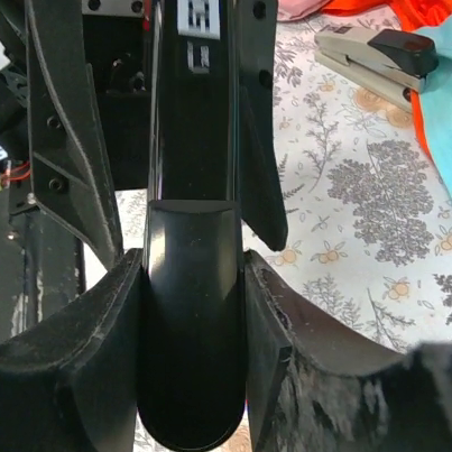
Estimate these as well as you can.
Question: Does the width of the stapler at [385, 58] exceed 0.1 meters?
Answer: no

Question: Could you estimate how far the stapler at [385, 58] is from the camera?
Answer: 0.462 meters

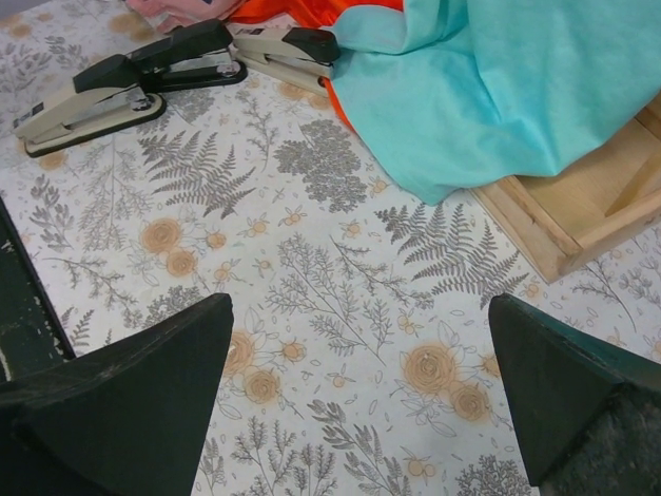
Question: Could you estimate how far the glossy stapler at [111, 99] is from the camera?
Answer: 0.499 meters

